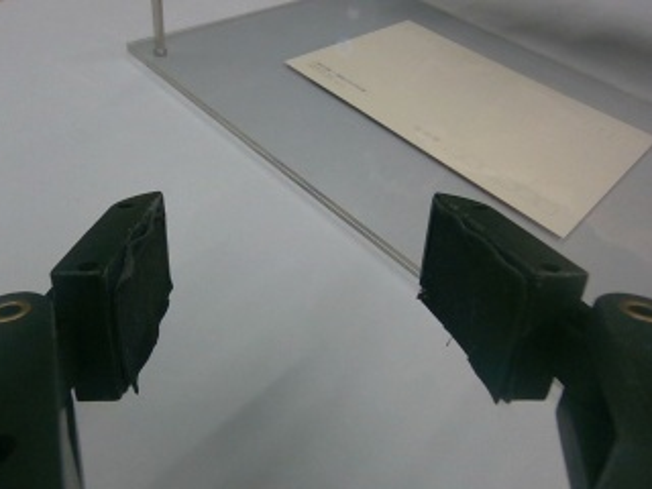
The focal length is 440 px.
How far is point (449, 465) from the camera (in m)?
0.128
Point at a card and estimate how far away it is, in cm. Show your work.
Pixel: (471, 113)
Edges: (327, 47), (610, 188)
Apparent span = sqrt((610 - 327)**2 + (188 - 47)**2) = 316 px
Physical span ~ 18.8 cm
Depth = focal length * physical span / apparent span = 440 * 18.8 / 316 = 26.2 cm
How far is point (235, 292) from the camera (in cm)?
16.2
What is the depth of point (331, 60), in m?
0.291
